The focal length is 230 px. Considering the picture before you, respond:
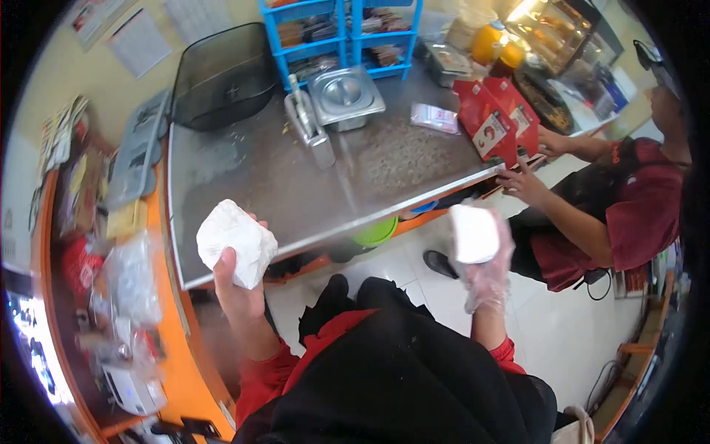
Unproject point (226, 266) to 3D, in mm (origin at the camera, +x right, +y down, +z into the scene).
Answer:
(-111, 42, 182)

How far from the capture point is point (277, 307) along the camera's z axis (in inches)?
47.00

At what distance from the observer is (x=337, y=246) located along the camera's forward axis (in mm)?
1140

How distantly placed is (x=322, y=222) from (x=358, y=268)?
79.2 cm

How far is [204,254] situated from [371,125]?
21.81 inches

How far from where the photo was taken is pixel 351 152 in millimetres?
582

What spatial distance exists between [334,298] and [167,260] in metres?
0.755

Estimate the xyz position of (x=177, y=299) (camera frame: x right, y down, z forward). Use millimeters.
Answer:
(-506, 233, 499)

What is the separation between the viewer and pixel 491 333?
0.275 meters

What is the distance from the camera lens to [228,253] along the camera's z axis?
184 mm

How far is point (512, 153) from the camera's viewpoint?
0.451m

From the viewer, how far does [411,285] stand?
126.8 centimetres

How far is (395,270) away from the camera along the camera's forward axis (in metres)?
1.263

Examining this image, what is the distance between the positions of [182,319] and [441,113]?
977 mm

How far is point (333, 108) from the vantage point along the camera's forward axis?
1.676 ft

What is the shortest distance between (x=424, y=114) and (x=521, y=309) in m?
1.369

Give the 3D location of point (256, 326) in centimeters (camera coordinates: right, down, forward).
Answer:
(-11.4, 12.9, 23.9)
